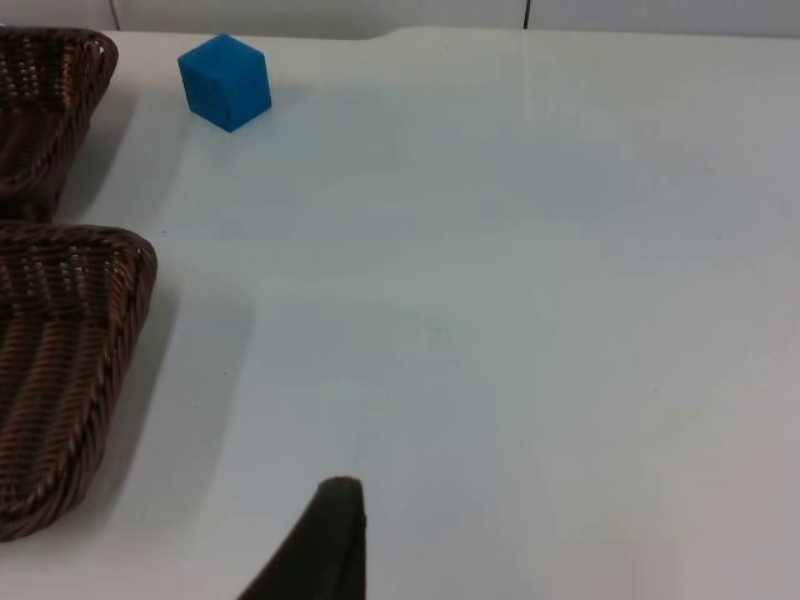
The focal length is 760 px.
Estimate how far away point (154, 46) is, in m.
0.709
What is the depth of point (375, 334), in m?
0.491
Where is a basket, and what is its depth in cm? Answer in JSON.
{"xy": [76, 284], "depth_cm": 47.0}
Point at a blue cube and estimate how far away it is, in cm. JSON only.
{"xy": [223, 74], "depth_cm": 59.2}
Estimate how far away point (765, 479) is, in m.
0.426
